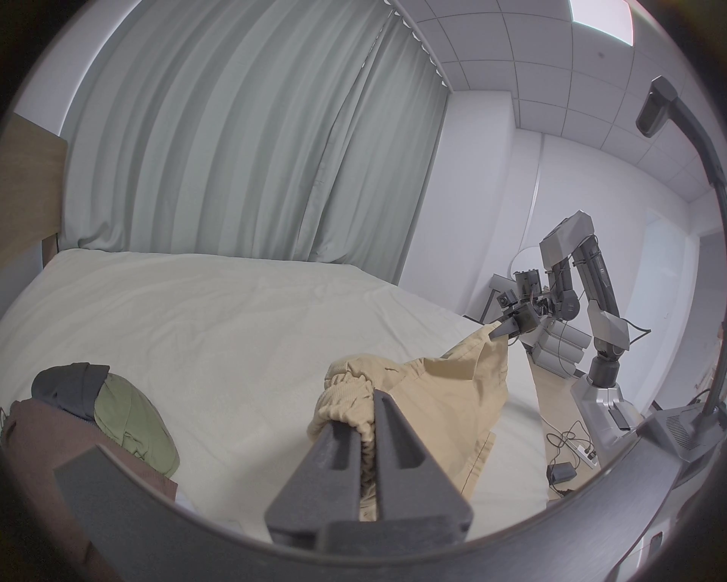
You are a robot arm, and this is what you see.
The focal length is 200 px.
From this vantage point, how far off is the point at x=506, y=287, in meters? 1.86
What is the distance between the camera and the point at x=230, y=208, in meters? 0.88
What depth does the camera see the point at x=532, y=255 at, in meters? 1.94
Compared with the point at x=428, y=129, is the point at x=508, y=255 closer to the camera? Nope
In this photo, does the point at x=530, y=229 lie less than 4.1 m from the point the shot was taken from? Yep
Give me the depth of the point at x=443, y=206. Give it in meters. 1.98
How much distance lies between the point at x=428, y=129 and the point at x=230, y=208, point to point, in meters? 2.11
